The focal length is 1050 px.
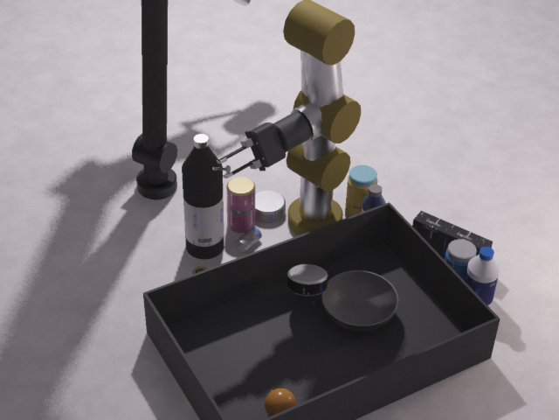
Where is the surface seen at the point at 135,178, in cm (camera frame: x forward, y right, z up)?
(259.8, -35.4, 7.9)

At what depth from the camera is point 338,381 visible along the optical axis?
212.8cm

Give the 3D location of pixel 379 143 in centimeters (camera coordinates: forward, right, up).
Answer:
(272.3, 25.8, 17.3)

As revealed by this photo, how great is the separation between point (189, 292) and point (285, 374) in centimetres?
26.5

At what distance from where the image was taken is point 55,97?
2844 millimetres

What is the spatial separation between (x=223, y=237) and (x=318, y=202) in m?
0.23

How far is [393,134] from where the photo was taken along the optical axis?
2752 mm

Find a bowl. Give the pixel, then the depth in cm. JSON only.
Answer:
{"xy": [360, 300], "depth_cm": 229.1}

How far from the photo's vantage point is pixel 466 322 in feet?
7.27

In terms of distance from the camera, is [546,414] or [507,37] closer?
[546,414]

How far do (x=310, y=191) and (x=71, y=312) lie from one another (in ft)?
1.94

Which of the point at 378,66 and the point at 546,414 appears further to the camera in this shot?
the point at 378,66

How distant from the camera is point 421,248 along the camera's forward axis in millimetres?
2291

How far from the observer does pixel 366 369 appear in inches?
84.76

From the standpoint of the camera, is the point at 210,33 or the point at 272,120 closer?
the point at 272,120

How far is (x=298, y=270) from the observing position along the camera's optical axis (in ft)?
7.35

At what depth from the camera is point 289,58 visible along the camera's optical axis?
118.49 inches

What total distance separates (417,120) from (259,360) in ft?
3.06
